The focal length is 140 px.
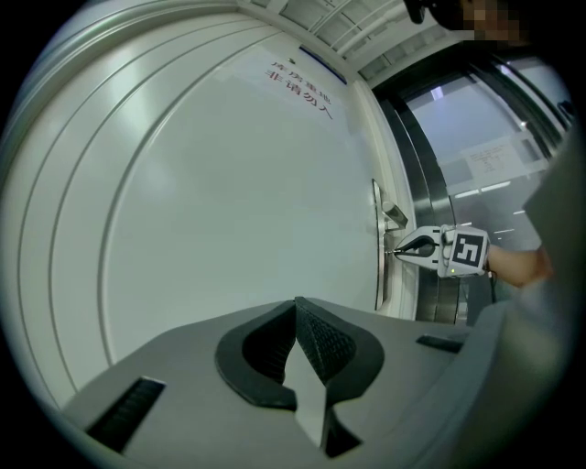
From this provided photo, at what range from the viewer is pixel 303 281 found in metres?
0.17

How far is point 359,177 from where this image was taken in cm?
29.8

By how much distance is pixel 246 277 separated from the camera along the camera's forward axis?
0.432ft

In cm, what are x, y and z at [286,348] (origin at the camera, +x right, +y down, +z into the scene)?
(-0.7, 8.7, 8.5)

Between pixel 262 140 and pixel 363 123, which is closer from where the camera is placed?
pixel 262 140

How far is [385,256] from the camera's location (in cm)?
30.4

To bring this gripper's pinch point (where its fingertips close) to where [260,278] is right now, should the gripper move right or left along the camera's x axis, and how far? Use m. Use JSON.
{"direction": "left", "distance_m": 0.045}

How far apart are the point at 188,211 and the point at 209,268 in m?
0.06

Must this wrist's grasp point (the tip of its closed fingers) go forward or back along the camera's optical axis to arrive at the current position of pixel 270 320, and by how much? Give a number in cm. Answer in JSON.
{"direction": "back", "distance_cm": 3.4}

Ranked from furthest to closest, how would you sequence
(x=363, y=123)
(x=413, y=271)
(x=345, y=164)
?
(x=363, y=123), (x=413, y=271), (x=345, y=164)

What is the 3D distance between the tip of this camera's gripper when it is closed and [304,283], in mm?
61

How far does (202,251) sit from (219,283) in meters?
0.03

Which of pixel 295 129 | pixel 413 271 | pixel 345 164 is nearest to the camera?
pixel 295 129

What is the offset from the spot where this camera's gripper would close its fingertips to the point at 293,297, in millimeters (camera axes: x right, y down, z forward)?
(-10, 25, 48)

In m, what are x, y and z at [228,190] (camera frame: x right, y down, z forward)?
(-0.070, -0.043, 0.132)

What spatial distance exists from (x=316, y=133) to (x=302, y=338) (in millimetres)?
310

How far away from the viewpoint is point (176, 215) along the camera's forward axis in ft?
0.33

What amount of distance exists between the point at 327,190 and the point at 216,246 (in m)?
0.18

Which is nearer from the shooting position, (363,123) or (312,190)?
(312,190)

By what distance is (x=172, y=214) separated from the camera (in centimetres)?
10.0

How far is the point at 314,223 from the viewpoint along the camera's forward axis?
0.19 metres

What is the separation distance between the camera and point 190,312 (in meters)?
0.10

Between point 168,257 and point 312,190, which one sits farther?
point 312,190

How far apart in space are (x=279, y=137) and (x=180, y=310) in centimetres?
24.0

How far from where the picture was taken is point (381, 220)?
0.32 metres

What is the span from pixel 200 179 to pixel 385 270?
397 millimetres

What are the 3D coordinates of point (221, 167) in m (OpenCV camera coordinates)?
(-0.080, -0.070, 0.130)
